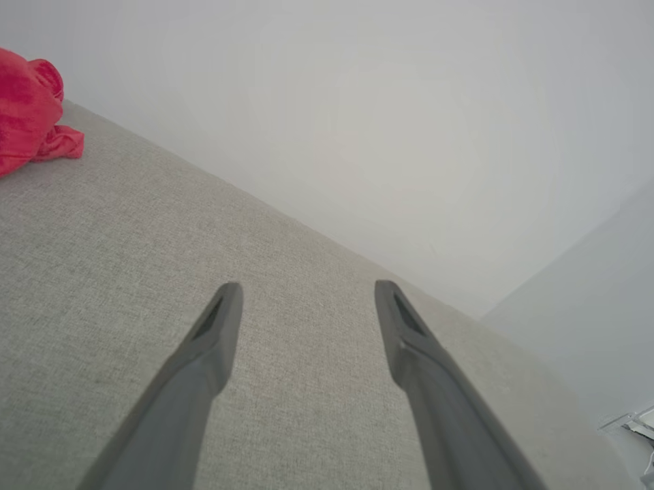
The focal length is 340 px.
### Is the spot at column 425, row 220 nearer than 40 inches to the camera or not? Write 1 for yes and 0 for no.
1

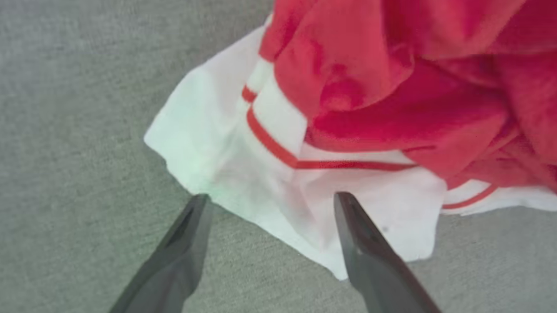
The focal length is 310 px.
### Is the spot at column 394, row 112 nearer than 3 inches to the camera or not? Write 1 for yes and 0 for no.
0

